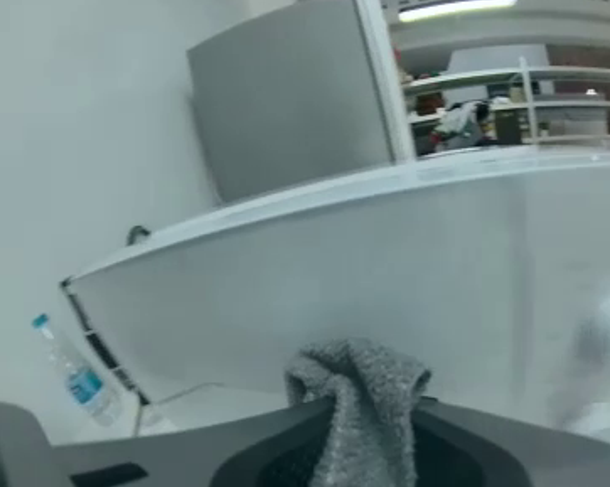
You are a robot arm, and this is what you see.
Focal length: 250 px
- I'd like the distance from the camera to the point at 474,63.
- Estimated at 7.8 feet.
- I'd like the distance from the camera to the point at 502,59.
- Estimated at 7.1 feet.
- I'd like the distance from the camera to the point at 246,81.
- Estimated at 2.2 feet.
- I'd like the distance from the camera to the point at 390,135.
- Estimated at 2.0 feet.
